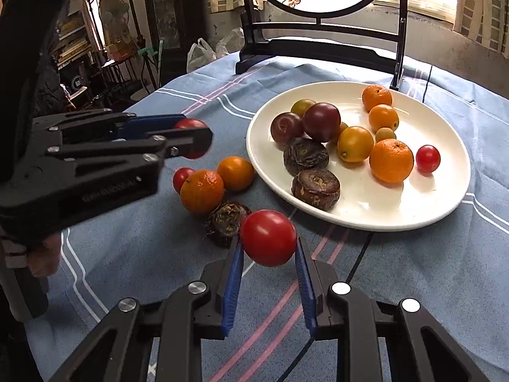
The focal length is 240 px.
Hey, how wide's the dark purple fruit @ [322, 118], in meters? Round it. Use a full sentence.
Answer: The width of the dark purple fruit @ [322, 118] is 0.04 m.
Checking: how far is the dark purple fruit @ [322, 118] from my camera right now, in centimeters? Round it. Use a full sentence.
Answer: The dark purple fruit @ [322, 118] lies at roughly 22 cm from the camera.
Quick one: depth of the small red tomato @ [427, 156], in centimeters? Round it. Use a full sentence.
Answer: From the lens, the small red tomato @ [427, 156] is about 20 cm away.
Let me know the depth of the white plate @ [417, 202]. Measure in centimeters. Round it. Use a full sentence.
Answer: The white plate @ [417, 202] lies at roughly 19 cm from the camera.
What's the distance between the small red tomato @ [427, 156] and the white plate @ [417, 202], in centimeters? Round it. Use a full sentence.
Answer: The small red tomato @ [427, 156] and the white plate @ [417, 202] are 5 cm apart.
